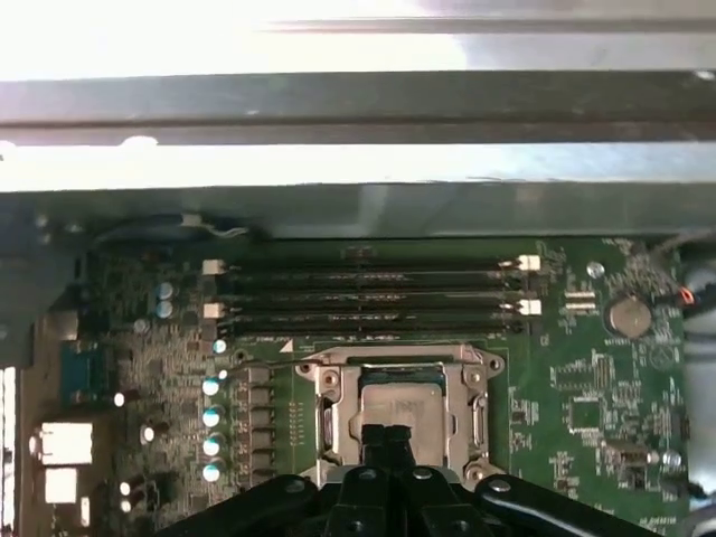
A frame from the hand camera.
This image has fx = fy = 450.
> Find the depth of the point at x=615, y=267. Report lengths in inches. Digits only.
8.7
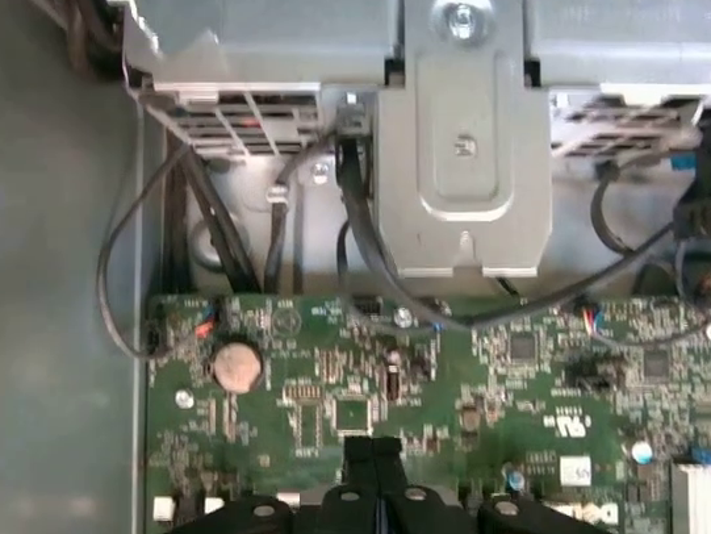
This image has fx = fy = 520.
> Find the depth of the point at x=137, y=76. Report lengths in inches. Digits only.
5.9
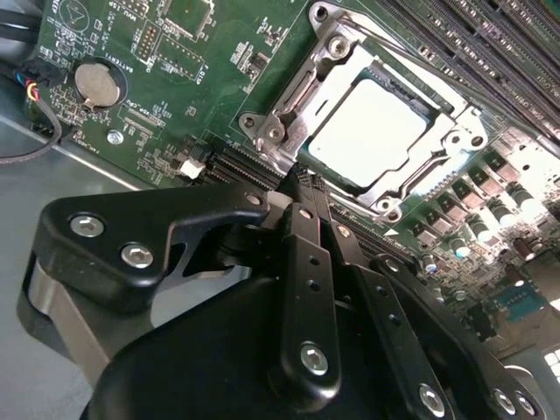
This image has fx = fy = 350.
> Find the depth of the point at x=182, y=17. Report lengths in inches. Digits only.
5.6
